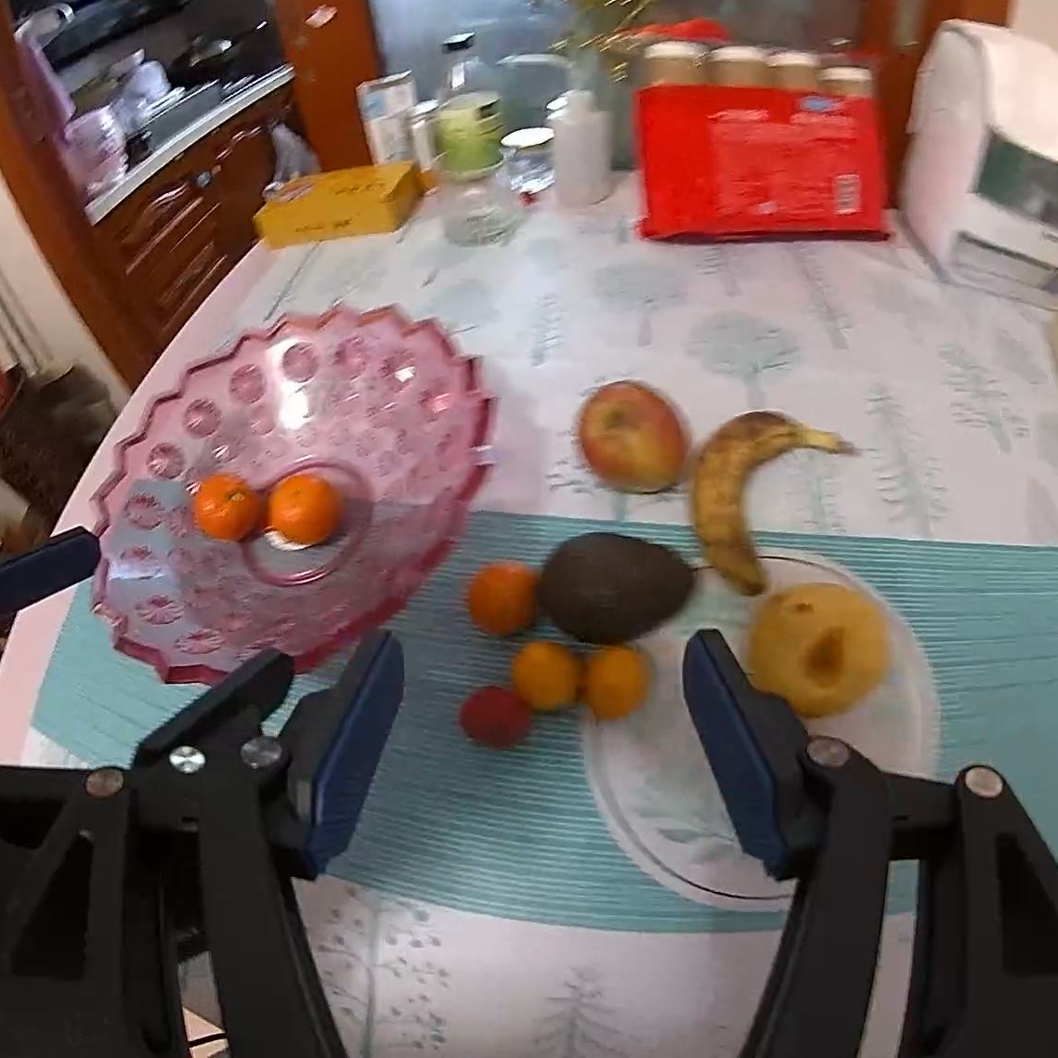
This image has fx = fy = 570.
the orange at (502, 591) measured width:
4 centimetres
breadth of the apple at (631, 432):
6 centimetres
3D distance between the apple at (631, 432) and the small red fruit at (496, 717):
17 centimetres
closer one (the apple at (631, 432), the small red fruit at (496, 717)):
The small red fruit
